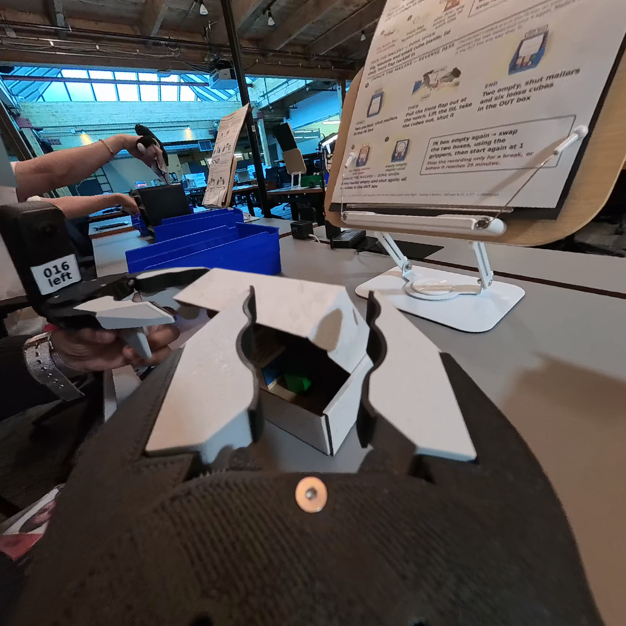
Which is more close to camera, pixel [75, 220] or pixel [437, 399]? Use a full sentence. Between pixel [75, 220] and pixel [437, 399], the one closer to the camera is pixel [437, 399].
Camera-wise, pixel [447, 220] or pixel [298, 198], which is closer? Use a full sentence. When pixel [447, 220] and pixel [298, 198] are compared by distance to the camera, the closer is pixel [447, 220].
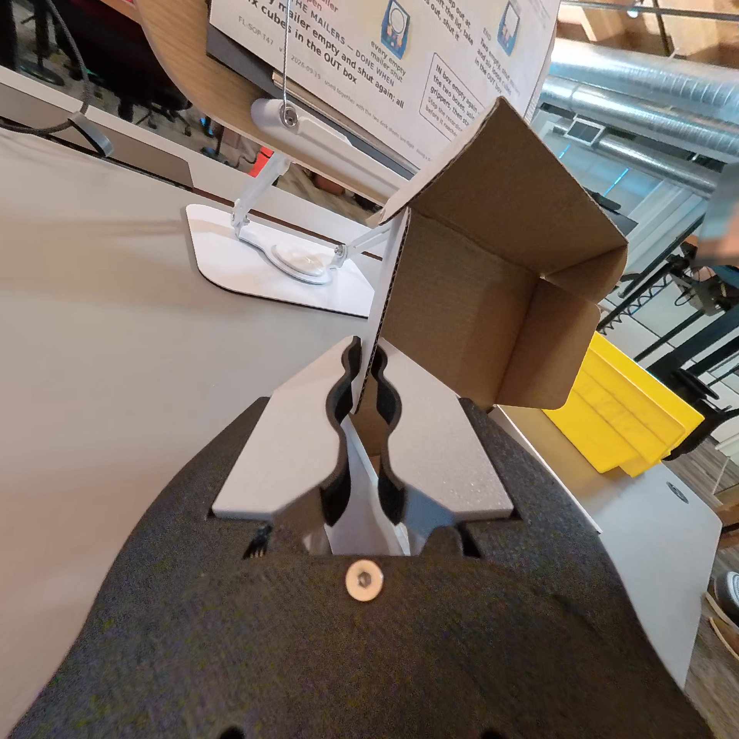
Which is more close to camera, pixel [445, 249] or pixel [56, 584]? Use a full sentence. Between pixel [445, 249] and pixel [56, 584], the one closer to the camera is pixel [56, 584].
Camera-wise, pixel [261, 453] or pixel [46, 534], which is closer? Use a full sentence. When pixel [261, 453] and pixel [46, 534] are compared by distance to the camera, the closer is pixel [261, 453].
